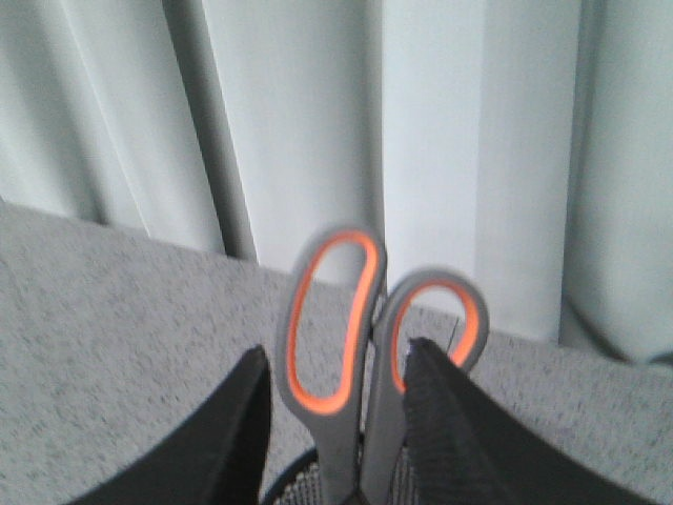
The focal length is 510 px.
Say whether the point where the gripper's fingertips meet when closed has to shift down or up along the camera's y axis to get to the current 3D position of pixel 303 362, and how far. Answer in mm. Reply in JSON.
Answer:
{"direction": "down", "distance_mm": 52}

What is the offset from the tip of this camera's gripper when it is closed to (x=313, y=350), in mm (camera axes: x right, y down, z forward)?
(-20, 46, 248)

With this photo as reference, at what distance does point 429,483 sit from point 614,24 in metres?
0.28

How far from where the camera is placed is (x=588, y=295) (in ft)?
1.26

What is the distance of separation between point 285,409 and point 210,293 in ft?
0.43

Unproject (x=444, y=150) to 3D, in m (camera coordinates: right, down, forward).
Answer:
(0.065, -0.057, 0.324)

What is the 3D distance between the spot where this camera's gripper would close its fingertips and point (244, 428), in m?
0.04

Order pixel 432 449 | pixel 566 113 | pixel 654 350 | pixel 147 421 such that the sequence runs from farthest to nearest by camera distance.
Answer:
pixel 654 350, pixel 147 421, pixel 566 113, pixel 432 449

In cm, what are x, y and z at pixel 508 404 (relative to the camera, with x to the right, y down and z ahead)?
(10.5, 10.2, 32.4)

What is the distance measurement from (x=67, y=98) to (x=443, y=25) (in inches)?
14.47

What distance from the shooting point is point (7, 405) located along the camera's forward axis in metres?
0.33

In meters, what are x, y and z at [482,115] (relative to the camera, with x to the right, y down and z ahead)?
(0.082, -0.073, 0.298)

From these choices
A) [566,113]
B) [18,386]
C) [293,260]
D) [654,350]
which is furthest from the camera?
[293,260]

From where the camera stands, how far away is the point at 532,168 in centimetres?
31.1

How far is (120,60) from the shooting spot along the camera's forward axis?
14.57 inches

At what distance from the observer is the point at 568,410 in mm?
318

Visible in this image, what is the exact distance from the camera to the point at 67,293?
42.1 centimetres

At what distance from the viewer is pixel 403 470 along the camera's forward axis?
0.20m

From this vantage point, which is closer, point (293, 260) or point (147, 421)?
point (147, 421)

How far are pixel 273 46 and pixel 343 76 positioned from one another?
4.9 centimetres

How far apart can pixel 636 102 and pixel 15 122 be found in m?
0.52

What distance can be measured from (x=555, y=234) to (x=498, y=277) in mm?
50

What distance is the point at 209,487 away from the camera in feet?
0.21

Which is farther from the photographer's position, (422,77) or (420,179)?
(420,179)

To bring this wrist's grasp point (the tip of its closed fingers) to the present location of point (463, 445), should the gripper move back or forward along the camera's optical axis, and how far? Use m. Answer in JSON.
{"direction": "back", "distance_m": 0.045}

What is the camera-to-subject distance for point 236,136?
369 millimetres
